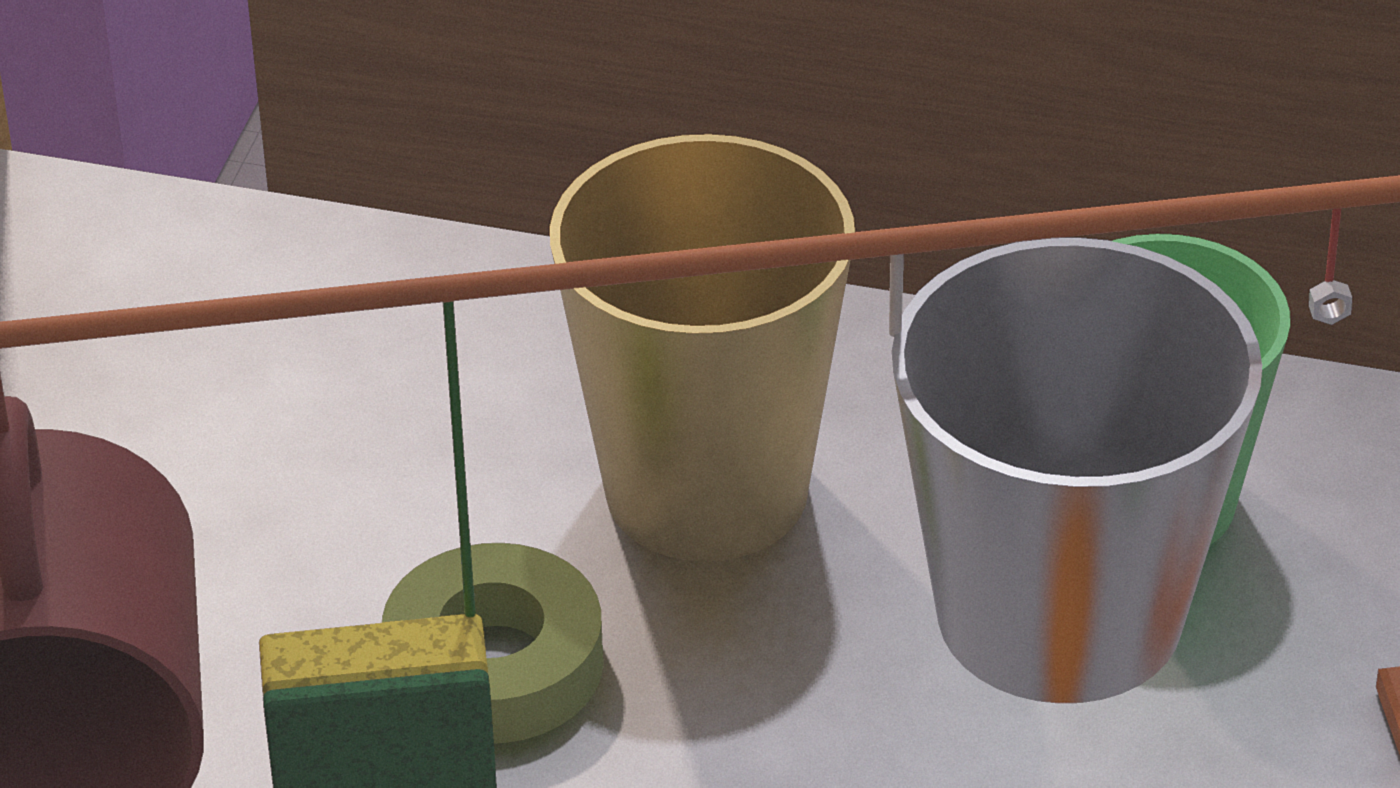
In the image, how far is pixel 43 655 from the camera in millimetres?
1161

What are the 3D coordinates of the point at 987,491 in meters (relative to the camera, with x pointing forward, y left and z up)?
(1.052, -0.069, -0.023)

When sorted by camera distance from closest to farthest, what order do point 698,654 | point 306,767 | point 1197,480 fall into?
point 1197,480, point 306,767, point 698,654

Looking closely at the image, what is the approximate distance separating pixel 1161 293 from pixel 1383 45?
620 mm

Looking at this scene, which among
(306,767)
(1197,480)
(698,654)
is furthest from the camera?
(698,654)

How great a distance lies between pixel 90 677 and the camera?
115.7cm

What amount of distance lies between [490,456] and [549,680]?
121 millimetres

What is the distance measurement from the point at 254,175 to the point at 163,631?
5.036 feet

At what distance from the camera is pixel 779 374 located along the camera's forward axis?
130.4cm

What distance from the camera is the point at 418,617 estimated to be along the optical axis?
1319mm

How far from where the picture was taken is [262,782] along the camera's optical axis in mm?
1296

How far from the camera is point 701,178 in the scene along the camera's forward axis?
135.2 centimetres

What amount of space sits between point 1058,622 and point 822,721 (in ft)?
0.781

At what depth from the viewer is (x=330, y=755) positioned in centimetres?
111.9

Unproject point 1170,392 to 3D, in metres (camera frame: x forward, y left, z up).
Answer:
(1.114, -0.120, 0.000)

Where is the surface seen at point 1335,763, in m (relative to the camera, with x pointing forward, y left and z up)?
(1.296, -0.189, -0.110)

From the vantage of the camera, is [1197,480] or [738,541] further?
[738,541]

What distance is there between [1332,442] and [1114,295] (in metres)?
0.307

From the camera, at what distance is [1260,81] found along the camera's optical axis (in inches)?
67.76

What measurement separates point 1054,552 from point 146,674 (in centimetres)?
24.9

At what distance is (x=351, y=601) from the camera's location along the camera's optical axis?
135.2 cm

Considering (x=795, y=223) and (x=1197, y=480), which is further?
(x=795, y=223)
